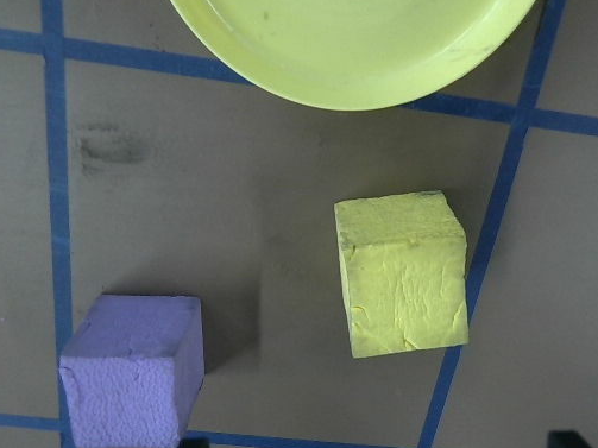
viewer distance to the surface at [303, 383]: 0.350 m
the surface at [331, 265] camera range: 0.318 m
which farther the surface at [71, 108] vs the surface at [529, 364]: The surface at [529, 364]
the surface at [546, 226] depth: 0.307 m
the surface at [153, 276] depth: 0.322 m
